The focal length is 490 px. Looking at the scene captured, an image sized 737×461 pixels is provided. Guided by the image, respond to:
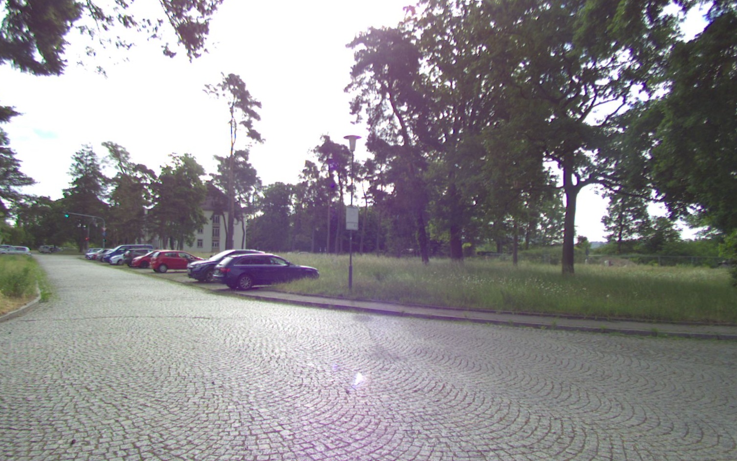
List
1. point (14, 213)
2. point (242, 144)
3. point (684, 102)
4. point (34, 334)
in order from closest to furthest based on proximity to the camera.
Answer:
point (34, 334)
point (684, 102)
point (242, 144)
point (14, 213)

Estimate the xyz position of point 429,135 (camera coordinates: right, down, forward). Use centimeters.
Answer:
(473, -731, 3902)

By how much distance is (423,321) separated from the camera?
11815 mm

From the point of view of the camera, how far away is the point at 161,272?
31.2 m

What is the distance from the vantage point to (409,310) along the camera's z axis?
13775 millimetres

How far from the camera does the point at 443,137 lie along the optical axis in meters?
43.1

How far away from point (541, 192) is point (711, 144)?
1785 cm

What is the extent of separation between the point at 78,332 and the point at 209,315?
119 inches

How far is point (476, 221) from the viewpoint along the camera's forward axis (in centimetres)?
4699

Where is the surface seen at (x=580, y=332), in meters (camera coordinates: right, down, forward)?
(4.68, 2.20, 11.20)

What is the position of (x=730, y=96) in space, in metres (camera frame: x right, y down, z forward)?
(8.57, -3.09, 12.34)

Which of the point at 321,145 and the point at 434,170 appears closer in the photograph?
the point at 434,170

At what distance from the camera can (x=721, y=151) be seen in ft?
43.8

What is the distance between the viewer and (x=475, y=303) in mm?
14168

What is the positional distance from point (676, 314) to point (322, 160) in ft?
219

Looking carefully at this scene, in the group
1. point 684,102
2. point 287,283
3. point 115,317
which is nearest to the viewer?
point 115,317

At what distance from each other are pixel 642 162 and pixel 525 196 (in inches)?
629

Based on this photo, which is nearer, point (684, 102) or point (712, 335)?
point (712, 335)

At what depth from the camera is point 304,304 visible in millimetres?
14842

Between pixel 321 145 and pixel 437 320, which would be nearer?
pixel 437 320

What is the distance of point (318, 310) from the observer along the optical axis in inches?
529

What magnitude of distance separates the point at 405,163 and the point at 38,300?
28022mm

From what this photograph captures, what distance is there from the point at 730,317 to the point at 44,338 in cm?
1525
